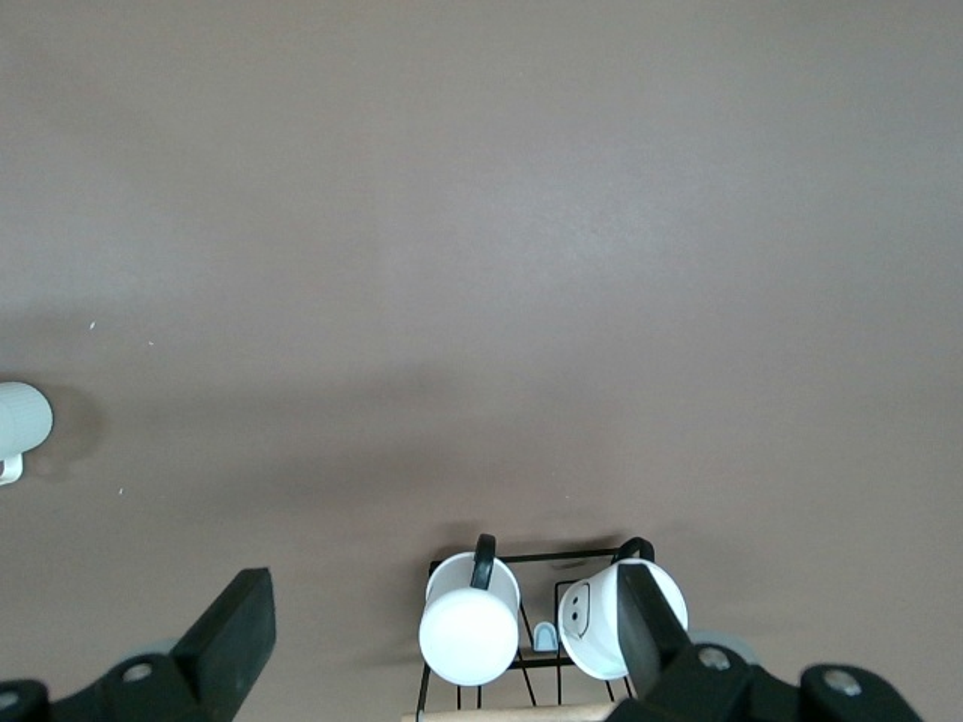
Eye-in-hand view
Question: How long is the cup at x=470, y=620 at its longest point? No need to be exact.
Answer: About 0.11 meters.

Question: Planning a pinch grasp on the cup at x=470, y=620: how wide is it? No need to be exact.
Answer: About 0.08 meters.

Question: Which is more close to camera, the cup at x=470, y=620 or the mug rack?
Answer: The cup.

